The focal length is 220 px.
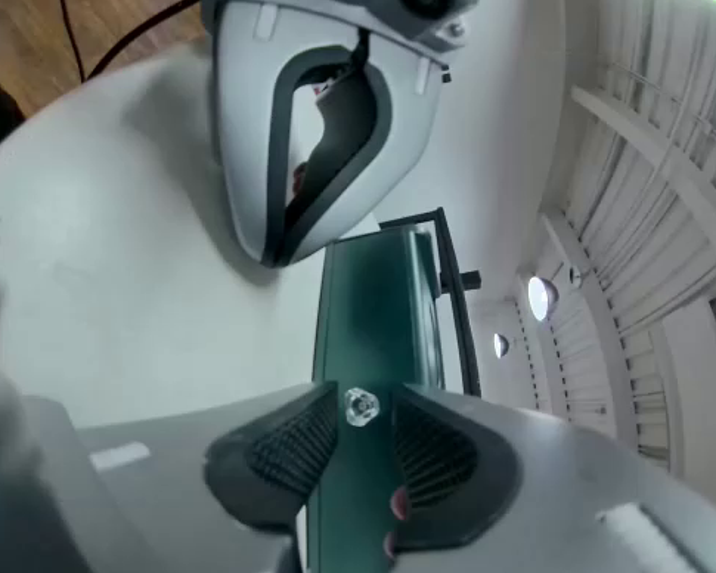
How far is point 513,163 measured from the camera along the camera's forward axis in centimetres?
187.6

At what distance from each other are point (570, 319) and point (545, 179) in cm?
181.7

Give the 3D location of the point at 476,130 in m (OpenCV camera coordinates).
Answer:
(1.105, -1.484, 1.686)

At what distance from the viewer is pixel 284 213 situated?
8.8 cm

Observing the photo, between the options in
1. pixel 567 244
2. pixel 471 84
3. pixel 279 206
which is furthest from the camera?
pixel 567 244

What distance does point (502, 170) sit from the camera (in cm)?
196.9

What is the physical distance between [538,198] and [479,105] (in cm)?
144.6

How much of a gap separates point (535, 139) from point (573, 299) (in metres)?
1.96

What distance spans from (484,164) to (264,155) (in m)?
2.62

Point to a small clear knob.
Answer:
(360, 408)

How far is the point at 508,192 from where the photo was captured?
217.4 centimetres

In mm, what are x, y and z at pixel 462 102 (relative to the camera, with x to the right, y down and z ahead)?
(905, -1628, 1502)

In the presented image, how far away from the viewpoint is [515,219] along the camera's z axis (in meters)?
2.47

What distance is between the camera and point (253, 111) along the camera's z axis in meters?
0.06

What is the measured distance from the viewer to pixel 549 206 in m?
2.22

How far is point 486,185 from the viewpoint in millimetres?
2135

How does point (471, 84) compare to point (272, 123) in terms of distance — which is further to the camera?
point (471, 84)

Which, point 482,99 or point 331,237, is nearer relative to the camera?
point 331,237
